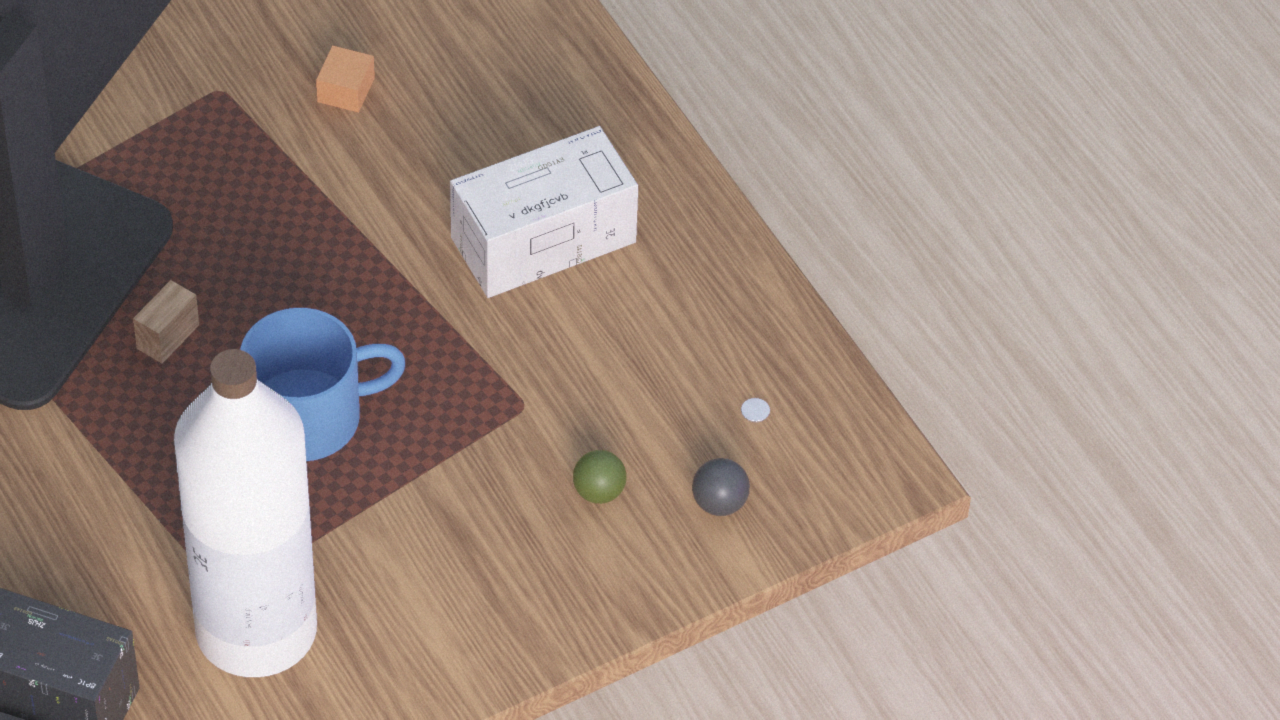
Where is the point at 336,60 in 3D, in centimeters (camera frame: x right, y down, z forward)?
(-24.1, -23.8, 327.8)

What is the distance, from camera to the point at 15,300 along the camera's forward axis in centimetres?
314.2

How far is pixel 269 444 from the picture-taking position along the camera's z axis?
2.768 m

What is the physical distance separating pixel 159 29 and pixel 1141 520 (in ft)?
4.089

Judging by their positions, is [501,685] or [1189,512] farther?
[1189,512]

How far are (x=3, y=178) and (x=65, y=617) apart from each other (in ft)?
1.130

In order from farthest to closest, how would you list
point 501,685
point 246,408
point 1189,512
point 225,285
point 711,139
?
point 711,139 → point 1189,512 → point 225,285 → point 501,685 → point 246,408

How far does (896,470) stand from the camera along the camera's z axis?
3083 millimetres

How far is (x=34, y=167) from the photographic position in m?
3.045

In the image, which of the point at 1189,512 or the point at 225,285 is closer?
the point at 225,285

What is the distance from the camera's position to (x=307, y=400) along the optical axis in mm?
3014

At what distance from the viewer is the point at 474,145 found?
128.49 inches

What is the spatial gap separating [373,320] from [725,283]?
0.896 feet

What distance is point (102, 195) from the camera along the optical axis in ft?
10.531

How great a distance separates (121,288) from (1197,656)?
1.307m

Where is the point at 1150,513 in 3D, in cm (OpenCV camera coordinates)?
(50.8, 15.3, 410.0)

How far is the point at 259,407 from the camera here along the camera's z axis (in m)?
2.756
